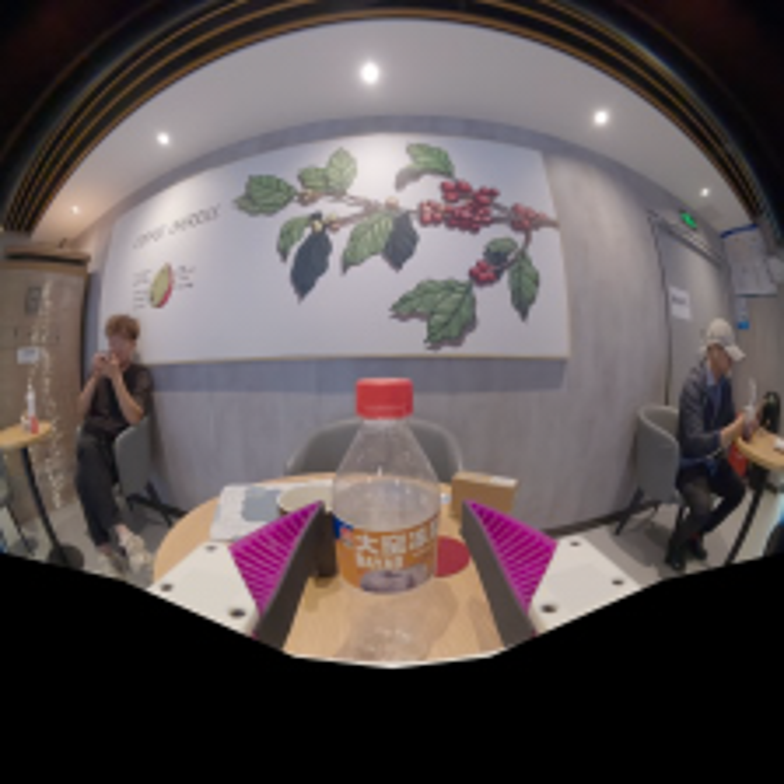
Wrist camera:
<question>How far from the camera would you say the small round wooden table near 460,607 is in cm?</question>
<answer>26.1cm, roughly.</answer>
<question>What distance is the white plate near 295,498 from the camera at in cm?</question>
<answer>Roughly 34.1cm from the viewpoint.</answer>
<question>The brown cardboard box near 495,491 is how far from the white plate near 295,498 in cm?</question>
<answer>It's about 29.1cm.</answer>
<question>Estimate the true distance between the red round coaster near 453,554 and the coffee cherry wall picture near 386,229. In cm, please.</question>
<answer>Roughly 129.4cm.</answer>
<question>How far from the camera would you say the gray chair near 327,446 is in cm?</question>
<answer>113.4cm from the camera.</answer>
